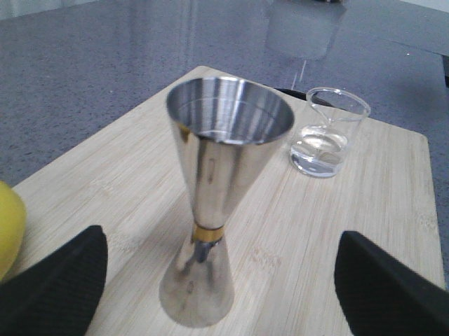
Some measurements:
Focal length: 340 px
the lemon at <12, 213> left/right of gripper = left
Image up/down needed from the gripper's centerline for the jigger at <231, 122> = up
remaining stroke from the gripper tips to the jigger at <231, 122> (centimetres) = 3.9
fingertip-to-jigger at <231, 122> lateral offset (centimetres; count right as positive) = 0.4
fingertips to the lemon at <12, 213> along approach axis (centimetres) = 5.2
